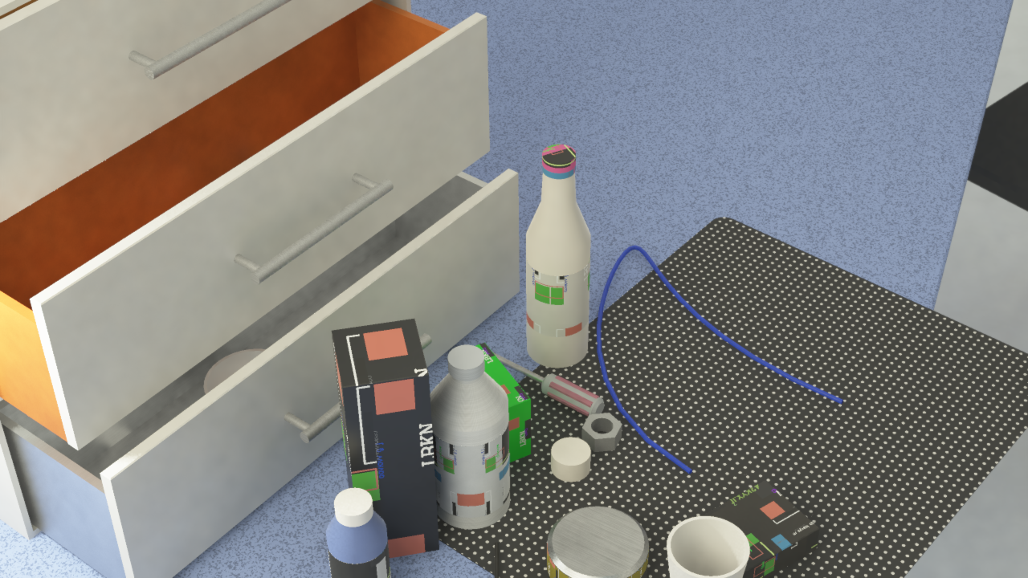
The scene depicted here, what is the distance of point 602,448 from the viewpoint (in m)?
1.481

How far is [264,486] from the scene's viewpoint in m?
1.422

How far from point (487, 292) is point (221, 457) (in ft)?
1.160

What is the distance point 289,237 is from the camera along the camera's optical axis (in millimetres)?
1366

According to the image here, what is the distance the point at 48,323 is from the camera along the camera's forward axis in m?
1.179

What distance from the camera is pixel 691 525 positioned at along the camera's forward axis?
4.309 feet

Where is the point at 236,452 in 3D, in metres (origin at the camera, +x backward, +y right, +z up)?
(-1.369, -0.233, -0.138)

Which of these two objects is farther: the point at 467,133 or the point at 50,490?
the point at 467,133

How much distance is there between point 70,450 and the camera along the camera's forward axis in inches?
56.75

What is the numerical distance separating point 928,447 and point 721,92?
607mm

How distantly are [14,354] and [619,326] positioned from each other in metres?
0.612

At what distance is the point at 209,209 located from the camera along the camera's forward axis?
1270mm

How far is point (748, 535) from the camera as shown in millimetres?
1368

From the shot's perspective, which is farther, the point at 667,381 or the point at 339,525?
the point at 667,381

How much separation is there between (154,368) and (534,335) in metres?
0.404

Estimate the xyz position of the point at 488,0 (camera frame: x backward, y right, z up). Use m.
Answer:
(-2.112, -0.033, 0.375)

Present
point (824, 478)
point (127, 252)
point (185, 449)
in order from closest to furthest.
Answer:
point (127, 252) → point (185, 449) → point (824, 478)

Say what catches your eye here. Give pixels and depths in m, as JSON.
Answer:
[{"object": "screwdriver", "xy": [562, 390], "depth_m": 1.517}, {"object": "bottle", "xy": [357, 538], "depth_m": 1.289}]
